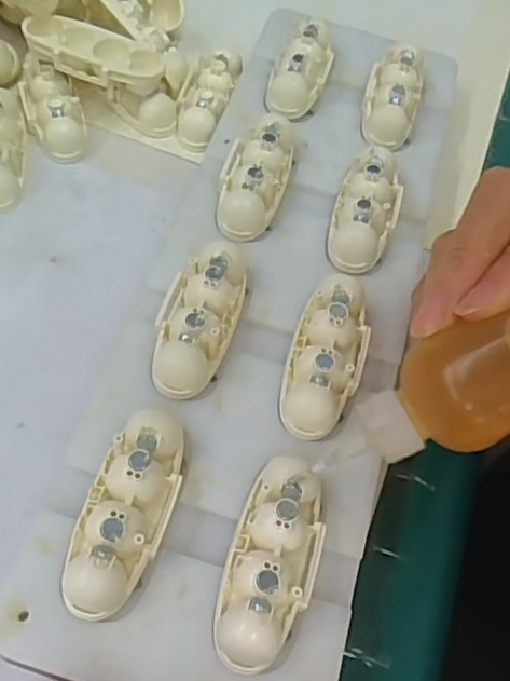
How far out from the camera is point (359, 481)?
211mm

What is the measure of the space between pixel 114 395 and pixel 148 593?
65 millimetres

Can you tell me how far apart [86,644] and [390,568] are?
10.2 cm

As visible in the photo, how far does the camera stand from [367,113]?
0.299m

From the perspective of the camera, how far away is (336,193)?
0.283 metres

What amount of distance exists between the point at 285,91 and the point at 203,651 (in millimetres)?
229

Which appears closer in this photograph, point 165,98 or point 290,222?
point 290,222

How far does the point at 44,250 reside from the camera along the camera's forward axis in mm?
269

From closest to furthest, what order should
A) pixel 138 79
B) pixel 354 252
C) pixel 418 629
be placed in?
pixel 418 629
pixel 354 252
pixel 138 79

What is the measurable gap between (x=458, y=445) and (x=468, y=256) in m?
0.053

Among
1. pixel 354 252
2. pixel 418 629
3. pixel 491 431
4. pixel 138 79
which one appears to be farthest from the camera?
pixel 138 79

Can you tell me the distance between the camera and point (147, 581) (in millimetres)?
190

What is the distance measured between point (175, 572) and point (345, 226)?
0.142 m

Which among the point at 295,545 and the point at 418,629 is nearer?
the point at 295,545

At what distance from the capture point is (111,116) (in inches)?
12.37

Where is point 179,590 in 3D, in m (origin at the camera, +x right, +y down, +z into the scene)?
(-0.022, 0.074, 0.190)

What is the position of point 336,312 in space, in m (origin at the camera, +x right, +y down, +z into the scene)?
(0.029, -0.010, 0.232)

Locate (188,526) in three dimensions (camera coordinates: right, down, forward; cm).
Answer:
(-2.1, 5.8, 20.2)

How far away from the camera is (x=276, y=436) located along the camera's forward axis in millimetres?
217

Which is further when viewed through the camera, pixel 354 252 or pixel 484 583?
pixel 484 583

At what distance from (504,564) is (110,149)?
265 mm

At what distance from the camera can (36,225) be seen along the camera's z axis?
275 mm

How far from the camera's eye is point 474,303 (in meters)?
0.178
